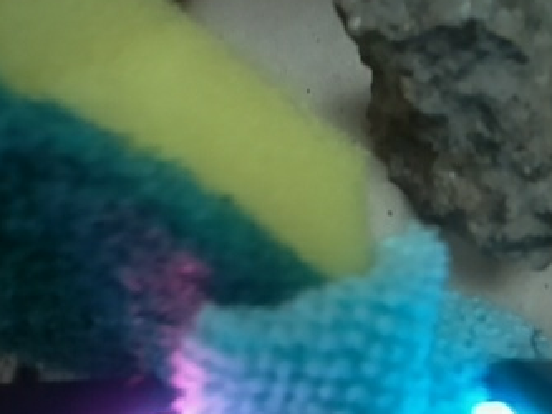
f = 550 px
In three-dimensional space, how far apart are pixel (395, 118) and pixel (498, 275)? 3.0 cm
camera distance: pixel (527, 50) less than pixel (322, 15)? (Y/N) Y
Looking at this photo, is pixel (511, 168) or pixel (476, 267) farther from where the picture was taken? Pixel (476, 267)
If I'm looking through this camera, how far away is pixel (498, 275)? 7.8 cm
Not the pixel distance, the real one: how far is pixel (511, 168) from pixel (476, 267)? 2.6 cm
